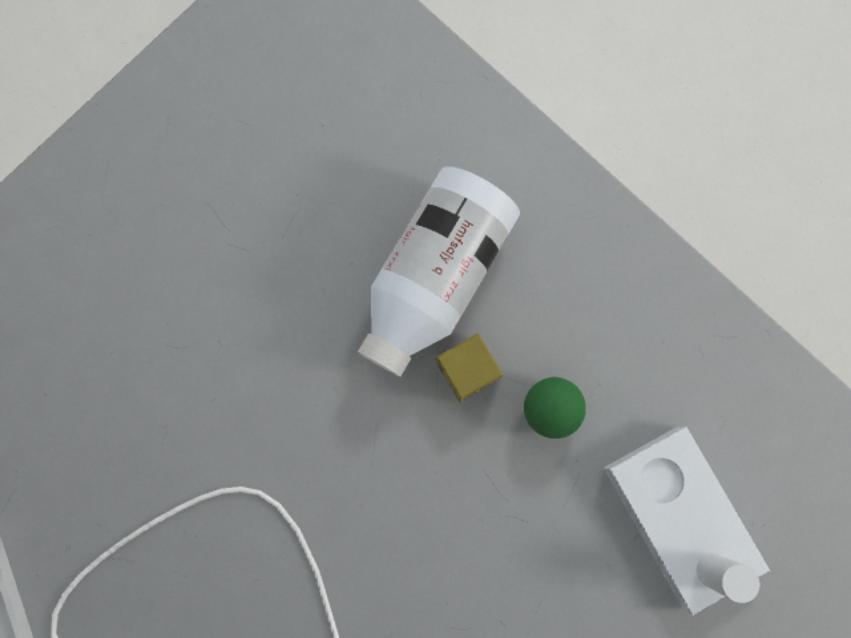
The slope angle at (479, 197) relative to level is 8 degrees.
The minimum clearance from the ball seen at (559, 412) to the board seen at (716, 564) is 3.0 cm.
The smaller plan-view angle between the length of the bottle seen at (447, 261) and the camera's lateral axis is 60 degrees.
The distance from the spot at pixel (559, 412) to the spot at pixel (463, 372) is 6.1 cm.
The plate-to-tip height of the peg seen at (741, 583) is 4.4 cm.
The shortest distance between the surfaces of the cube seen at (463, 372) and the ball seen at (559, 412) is 1.8 cm.
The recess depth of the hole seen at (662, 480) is 0.4 cm.
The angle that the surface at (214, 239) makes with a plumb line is 90 degrees.
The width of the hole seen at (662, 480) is 2.7 cm.
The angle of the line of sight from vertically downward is 8 degrees.
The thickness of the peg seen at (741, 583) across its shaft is 2.0 cm.
